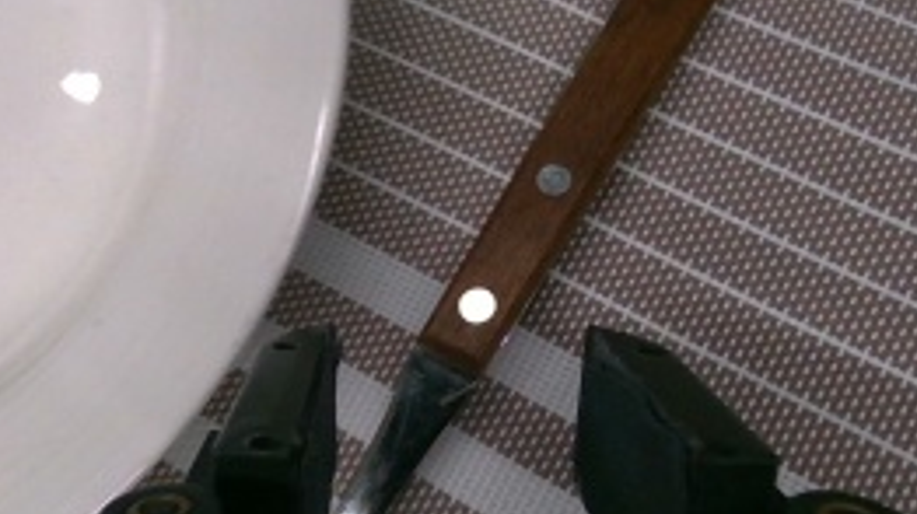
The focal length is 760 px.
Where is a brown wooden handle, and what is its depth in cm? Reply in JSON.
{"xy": [593, 120], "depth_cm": 14.3}
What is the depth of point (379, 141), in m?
0.157
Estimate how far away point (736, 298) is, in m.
0.142
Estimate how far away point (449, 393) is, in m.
0.142
